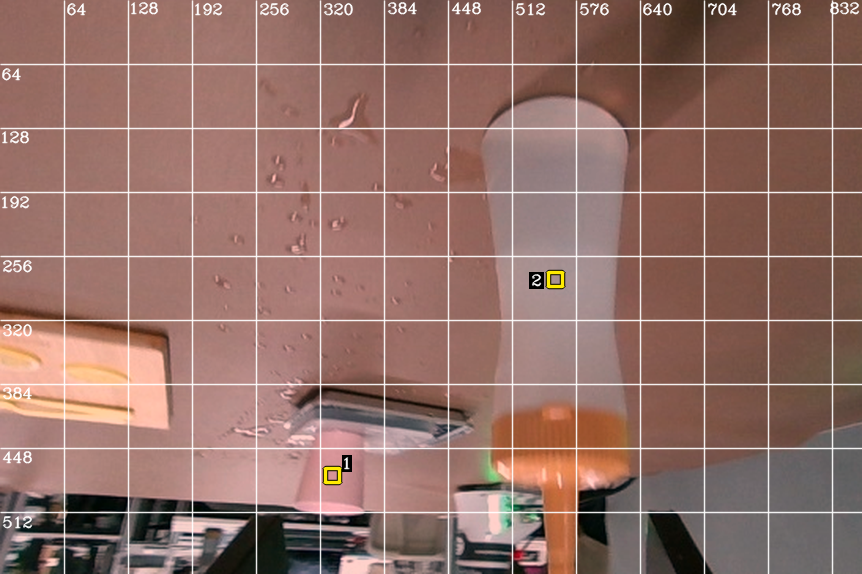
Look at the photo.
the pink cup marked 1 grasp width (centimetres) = 6.8
